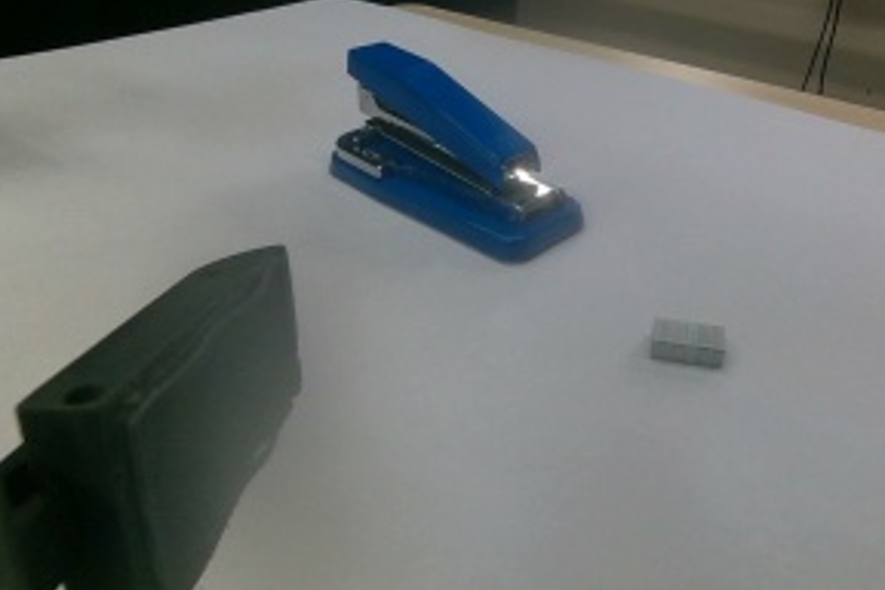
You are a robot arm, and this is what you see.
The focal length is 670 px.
Prompt: Let's figure out how wide the blue stapler at column 431, row 158 is.
Response: 56 mm.

